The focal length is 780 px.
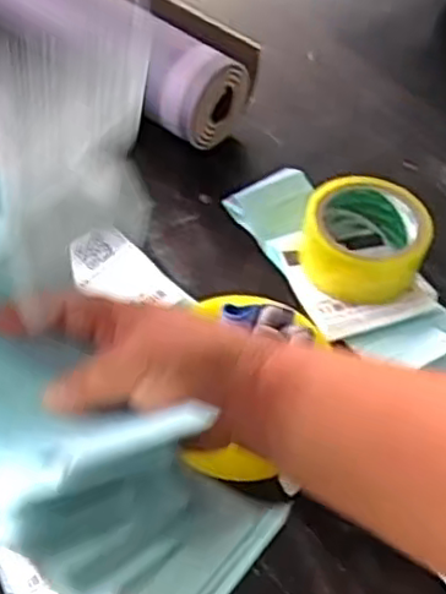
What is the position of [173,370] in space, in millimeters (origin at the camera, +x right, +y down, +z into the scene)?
(-24, 36, 375)

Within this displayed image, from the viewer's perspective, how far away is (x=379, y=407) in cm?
35.6

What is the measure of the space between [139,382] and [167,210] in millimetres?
324

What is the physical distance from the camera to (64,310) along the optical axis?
0.396m

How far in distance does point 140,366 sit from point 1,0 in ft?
1.802

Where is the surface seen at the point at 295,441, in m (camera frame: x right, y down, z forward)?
(0.035, 0.070, 0.368)

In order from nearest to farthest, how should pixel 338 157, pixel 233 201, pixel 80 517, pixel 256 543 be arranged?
pixel 80 517
pixel 256 543
pixel 233 201
pixel 338 157

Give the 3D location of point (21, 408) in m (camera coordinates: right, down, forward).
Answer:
(-0.102, 0.056, 0.388)

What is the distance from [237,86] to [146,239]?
0.538 feet

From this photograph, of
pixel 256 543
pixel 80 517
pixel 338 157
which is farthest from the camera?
pixel 338 157

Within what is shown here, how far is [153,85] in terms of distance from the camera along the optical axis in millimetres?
721

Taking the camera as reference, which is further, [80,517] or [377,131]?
[377,131]

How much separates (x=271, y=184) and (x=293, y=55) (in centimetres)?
20.9

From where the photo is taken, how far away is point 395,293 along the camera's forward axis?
0.614 metres

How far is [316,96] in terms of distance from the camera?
2.613ft

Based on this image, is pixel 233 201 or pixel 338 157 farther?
pixel 338 157

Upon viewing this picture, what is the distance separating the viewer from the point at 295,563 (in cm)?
47.8

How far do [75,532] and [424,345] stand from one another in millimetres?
346

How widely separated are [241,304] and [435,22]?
1.694 ft

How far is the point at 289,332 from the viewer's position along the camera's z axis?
52.0 centimetres

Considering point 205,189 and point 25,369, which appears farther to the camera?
point 205,189

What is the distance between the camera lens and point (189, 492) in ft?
1.202

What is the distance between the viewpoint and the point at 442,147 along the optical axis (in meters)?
0.747
